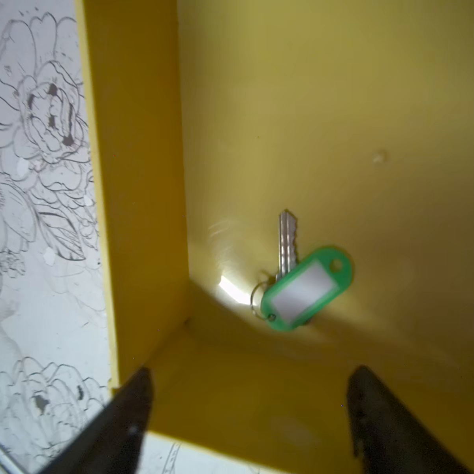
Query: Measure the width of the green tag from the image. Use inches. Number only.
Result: 0.9
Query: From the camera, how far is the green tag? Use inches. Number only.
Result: 4.9
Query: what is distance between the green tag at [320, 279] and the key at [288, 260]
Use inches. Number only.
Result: 0.7
